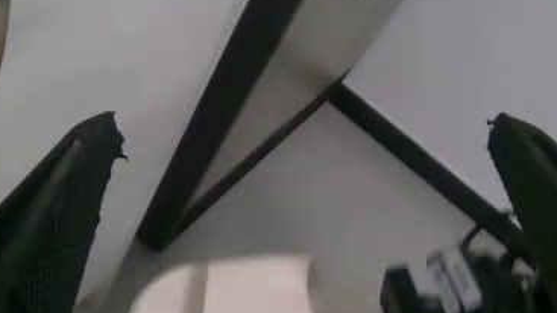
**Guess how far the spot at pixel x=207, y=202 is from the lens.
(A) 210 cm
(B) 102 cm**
(B) 102 cm

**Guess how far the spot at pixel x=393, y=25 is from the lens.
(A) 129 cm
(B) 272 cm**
(A) 129 cm

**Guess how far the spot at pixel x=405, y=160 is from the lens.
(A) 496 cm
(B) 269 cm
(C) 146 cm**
(C) 146 cm

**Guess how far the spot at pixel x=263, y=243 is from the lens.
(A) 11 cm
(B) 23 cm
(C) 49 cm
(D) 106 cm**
(D) 106 cm

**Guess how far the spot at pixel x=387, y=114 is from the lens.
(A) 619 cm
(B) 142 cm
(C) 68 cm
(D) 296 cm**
(B) 142 cm

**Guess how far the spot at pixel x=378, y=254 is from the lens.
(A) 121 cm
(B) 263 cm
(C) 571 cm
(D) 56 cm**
(A) 121 cm

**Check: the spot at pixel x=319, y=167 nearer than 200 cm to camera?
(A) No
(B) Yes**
(B) Yes

